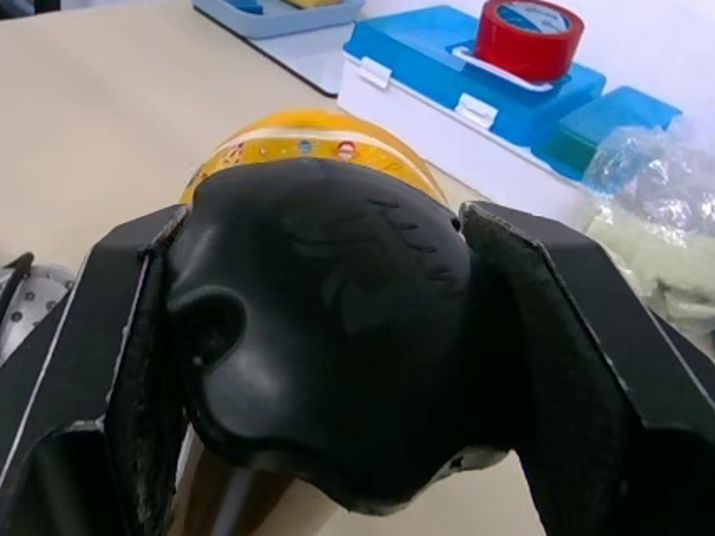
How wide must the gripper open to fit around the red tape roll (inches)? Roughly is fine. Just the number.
4

